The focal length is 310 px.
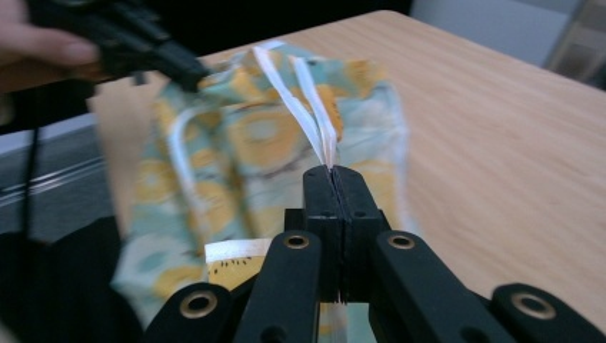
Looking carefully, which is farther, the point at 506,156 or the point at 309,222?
the point at 506,156

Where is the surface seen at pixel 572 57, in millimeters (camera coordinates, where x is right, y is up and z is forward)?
(1108, 465, 1268)

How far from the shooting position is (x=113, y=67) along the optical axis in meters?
0.24

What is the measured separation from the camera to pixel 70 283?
0.30 metres

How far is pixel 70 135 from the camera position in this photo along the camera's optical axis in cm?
127.6

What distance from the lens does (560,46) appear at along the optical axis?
3.880 feet

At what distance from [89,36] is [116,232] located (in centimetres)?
22.4

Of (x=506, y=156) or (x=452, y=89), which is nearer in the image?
(x=506, y=156)

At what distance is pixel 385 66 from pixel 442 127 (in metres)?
0.17

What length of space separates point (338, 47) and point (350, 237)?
514mm

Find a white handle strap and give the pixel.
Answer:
(315, 102)

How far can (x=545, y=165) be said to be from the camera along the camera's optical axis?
1.055 ft

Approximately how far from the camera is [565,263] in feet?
0.80

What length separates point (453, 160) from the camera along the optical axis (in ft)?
1.08

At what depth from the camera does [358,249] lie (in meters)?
0.08

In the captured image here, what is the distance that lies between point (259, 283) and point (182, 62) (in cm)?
23.5

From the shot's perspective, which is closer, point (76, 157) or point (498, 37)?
point (76, 157)

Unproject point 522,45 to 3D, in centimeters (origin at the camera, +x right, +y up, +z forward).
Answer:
(90.4, 51.9, 126.7)
